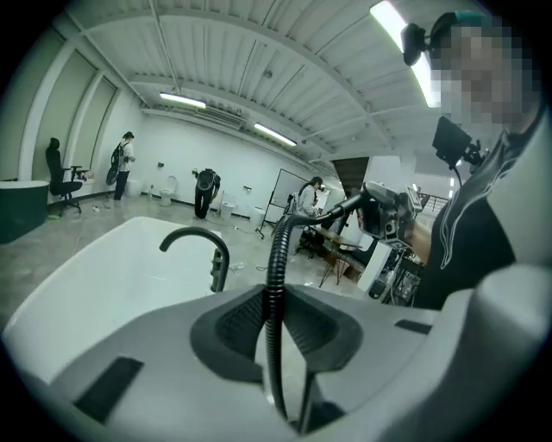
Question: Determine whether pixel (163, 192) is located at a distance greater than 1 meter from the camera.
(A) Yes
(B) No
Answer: A

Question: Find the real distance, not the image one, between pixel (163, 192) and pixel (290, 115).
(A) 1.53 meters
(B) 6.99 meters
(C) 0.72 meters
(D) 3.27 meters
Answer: D

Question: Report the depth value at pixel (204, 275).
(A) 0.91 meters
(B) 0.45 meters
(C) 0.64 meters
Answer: A

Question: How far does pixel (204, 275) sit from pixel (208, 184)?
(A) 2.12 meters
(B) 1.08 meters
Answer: A

